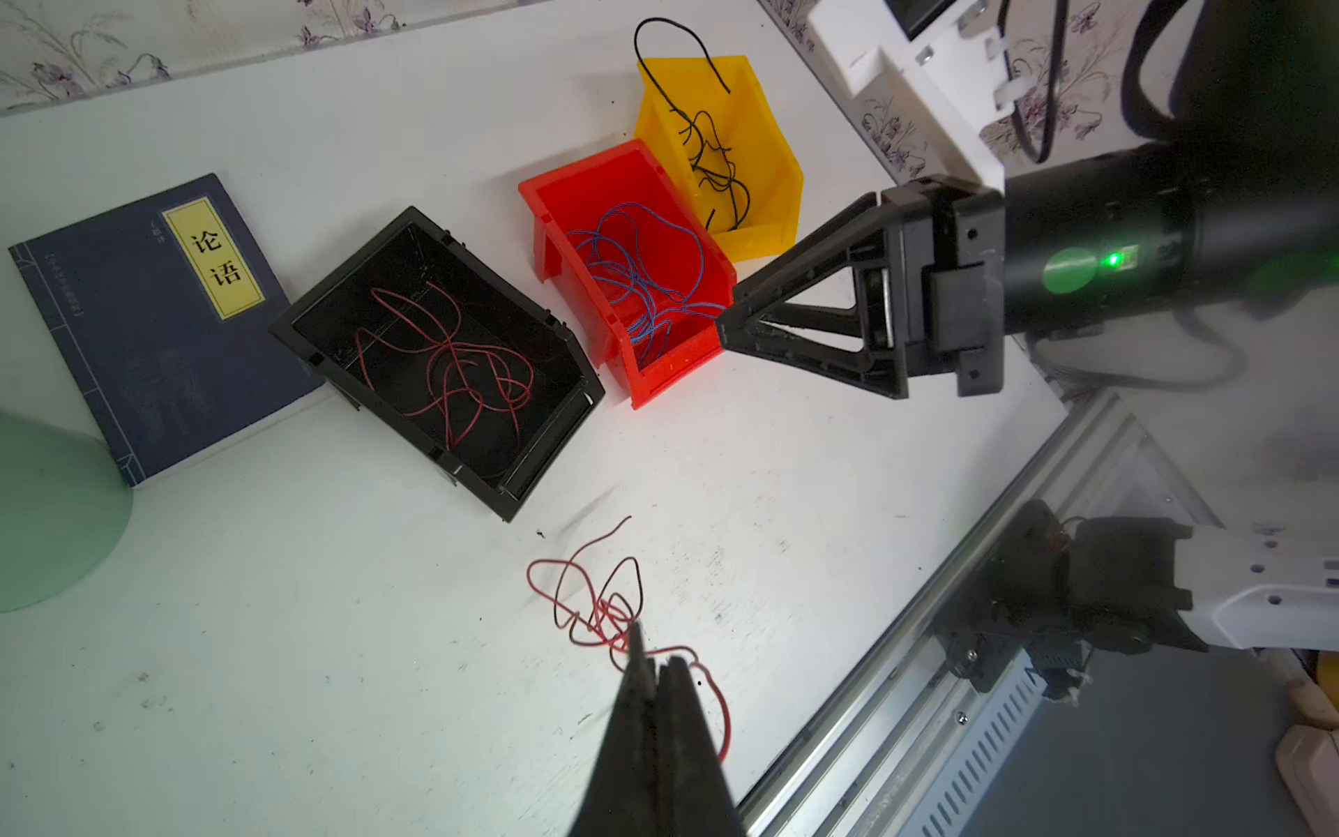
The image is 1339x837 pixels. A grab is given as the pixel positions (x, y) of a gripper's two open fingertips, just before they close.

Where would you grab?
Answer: [[467, 331], [508, 264]]

